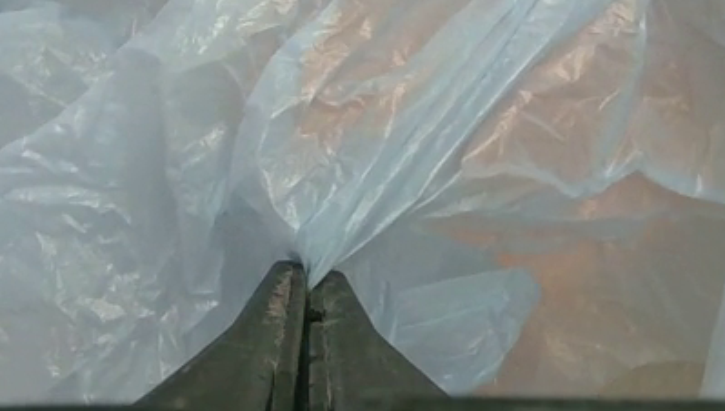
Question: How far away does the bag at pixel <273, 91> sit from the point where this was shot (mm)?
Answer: Around 155 mm.

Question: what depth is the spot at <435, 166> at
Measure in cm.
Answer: I'd say 15.1 cm.

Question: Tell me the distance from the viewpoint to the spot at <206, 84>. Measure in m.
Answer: It's 0.161 m away.

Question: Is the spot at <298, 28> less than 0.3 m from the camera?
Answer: Yes.

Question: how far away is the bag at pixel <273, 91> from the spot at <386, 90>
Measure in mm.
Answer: Around 22 mm.

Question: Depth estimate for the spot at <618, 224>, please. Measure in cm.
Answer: Its depth is about 17.4 cm.

